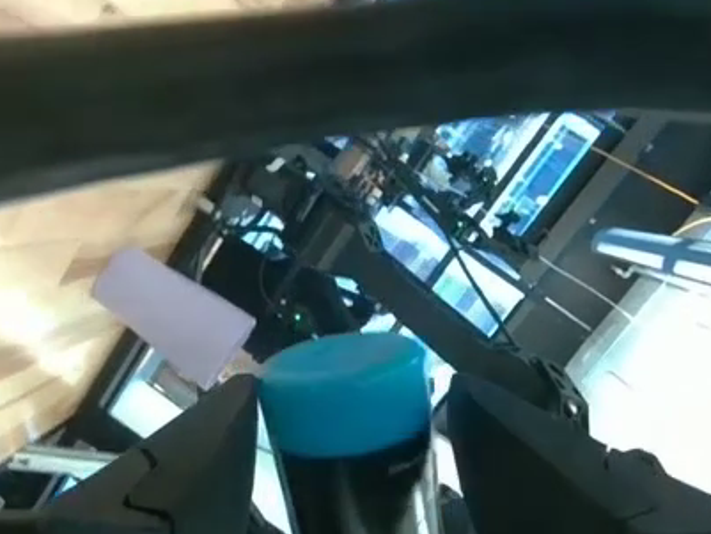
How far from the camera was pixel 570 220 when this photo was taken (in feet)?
15.05

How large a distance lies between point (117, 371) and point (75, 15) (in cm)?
48.9

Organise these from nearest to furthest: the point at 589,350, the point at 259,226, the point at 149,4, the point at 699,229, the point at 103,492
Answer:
the point at 103,492 → the point at 149,4 → the point at 259,226 → the point at 699,229 → the point at 589,350

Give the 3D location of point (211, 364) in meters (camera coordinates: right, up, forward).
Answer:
(-0.121, -0.082, 0.472)

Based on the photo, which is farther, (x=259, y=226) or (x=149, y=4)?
(x=259, y=226)

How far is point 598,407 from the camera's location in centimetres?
440.8

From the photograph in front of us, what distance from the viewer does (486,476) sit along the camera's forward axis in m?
0.09

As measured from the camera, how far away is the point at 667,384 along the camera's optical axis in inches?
155.41

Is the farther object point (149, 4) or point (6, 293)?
point (6, 293)

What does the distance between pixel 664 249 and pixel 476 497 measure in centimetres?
378.0

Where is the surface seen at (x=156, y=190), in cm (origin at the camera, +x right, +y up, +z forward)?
(-17.0, 6.5, 48.3)

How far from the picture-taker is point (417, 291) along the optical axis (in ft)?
1.90

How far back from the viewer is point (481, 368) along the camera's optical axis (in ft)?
1.81

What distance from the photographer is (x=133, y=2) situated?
30.0 centimetres

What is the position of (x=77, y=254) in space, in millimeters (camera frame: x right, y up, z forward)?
(-209, 9, 416)

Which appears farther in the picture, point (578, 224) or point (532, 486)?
point (578, 224)

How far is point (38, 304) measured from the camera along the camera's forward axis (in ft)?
1.33

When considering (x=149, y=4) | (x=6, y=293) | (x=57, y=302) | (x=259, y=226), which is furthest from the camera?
(x=259, y=226)

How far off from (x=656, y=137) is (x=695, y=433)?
7.139 ft

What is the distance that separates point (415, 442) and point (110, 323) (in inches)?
22.01

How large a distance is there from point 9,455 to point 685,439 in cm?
397.3

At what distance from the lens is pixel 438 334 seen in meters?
0.57

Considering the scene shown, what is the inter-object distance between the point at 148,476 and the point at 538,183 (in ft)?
15.58
